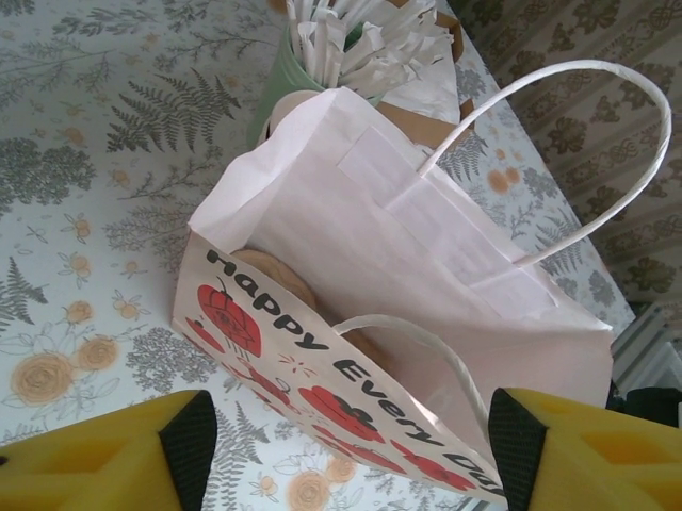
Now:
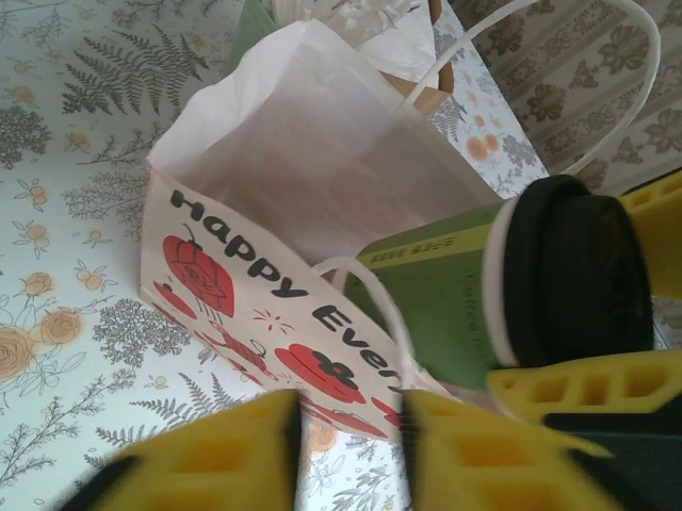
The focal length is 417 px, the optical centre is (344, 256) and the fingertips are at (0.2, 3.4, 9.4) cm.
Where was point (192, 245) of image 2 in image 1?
[224, 295]
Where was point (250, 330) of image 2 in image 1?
[276, 370]
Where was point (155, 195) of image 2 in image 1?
[192, 250]
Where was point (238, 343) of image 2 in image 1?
[263, 378]
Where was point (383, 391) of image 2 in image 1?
[400, 436]
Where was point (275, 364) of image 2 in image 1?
[298, 400]
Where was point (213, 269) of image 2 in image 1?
[242, 317]
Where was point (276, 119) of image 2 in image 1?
[305, 172]
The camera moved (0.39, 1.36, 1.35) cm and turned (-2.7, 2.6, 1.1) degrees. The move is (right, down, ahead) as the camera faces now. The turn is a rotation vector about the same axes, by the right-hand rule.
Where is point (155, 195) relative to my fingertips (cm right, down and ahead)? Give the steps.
Match in image 1: (192, 250)
Lens distortion: small
Corrected for the turn = (192, 250) rotated by (2.7, -2.6, -1.1) degrees = (170, 233)
Parallax in y = 233 − 195 = 38 px
Pixels from centre = 233 − 256 = -23 px
Depth = (focal length × move down − pixels from centre × move ahead) / parallax = (417 × 1.36 − (-23) × 1.35) / 38 = (567.12 − (-31.05)) / 38 = 598.17 / 38 = 15.7 cm
Right of the camera = (x − centre x) × depth / focal length = (155 − 344) × 15.7 / 417 = -7.1 cm
Down from the camera = (y − centre y) × depth / focal length = (195 − 256) × 15.7 / 417 = -2.3 cm
Offset = (right, down, depth) − fingertips = (-7.1, -2.3, 15.7) − (0.2, 3.4, 9.4) = (-7.3, -5.7, 6.3) cm
Between the fingers? no
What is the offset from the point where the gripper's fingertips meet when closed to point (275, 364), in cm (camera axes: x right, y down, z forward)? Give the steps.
Match in image 1: (298, 400)
Lens distortion: small
Corrected for the turn = (298, 400) rotated by (2.7, -2.6, -1.1) degrees = (282, 380)
Parallax in y = 380 − 364 = 16 px
Pixels from centre = 380 − 256 = 124 px
Depth = (focal length × move down − pixels from centre × move ahead) / parallax = (417 × 1.36 − 124 × 1.35) / 16 = (567.12 − 167.4) / 16 = 399.72 / 16 = 25.0 cm
Right of the camera = (x − centre x) × depth / focal length = (275 − 344) × 25.0 / 417 = -4.1 cm
Down from the camera = (y − centre y) × depth / focal length = (364 − 256) × 25.0 / 417 = 6.5 cm
Offset = (right, down, depth) − fingertips = (-4.1, 6.5, 25.0) − (0.2, 3.4, 9.4) = (-4.3, 3.1, 15.6) cm
Between the fingers? no
